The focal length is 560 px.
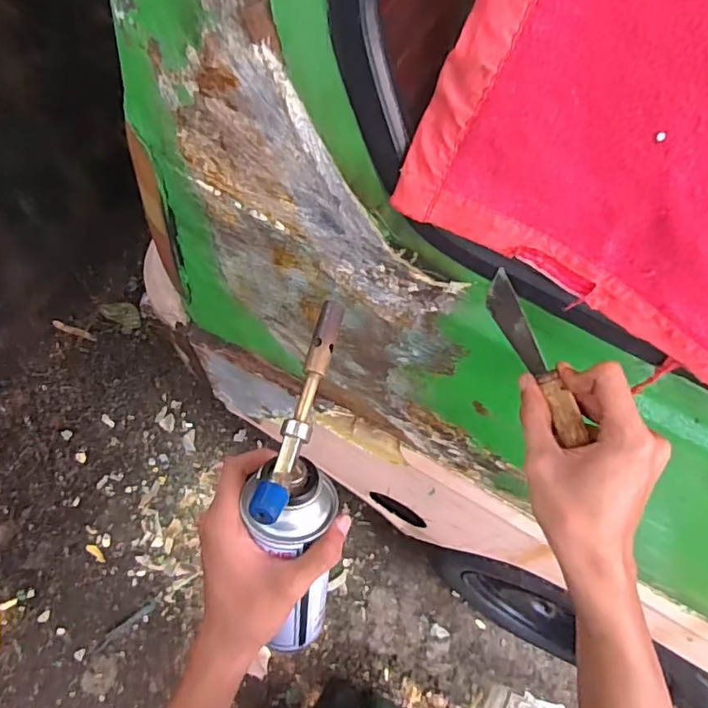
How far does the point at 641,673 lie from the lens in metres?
0.35

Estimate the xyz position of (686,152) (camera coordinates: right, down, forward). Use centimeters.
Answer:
(16.1, -9.9, 29.7)

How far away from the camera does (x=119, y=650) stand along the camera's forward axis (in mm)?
1184

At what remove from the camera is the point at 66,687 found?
3.680ft

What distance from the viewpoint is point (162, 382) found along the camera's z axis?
1508mm

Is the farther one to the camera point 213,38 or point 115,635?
point 115,635

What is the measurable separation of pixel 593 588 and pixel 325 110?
1.127 ft

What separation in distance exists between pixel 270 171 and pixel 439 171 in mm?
136

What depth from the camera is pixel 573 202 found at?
1.126ft

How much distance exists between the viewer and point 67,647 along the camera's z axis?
1165 millimetres

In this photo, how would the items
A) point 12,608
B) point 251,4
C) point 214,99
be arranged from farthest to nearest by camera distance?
point 12,608 > point 214,99 > point 251,4

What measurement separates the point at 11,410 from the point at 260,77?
1.37 meters

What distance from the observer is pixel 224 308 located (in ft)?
2.22

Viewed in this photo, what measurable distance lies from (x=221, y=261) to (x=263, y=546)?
0.30 m

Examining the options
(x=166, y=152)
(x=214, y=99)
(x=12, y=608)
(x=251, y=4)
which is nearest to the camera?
(x=251, y=4)

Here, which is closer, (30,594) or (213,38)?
(213,38)

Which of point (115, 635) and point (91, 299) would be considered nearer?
point (115, 635)

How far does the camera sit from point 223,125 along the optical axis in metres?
0.41

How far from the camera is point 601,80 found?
29.4cm

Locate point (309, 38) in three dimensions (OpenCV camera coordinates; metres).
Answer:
(-0.029, -0.190, 0.343)

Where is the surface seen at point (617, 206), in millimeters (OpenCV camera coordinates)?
(145, -82, 332)

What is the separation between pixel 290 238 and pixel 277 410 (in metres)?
0.43
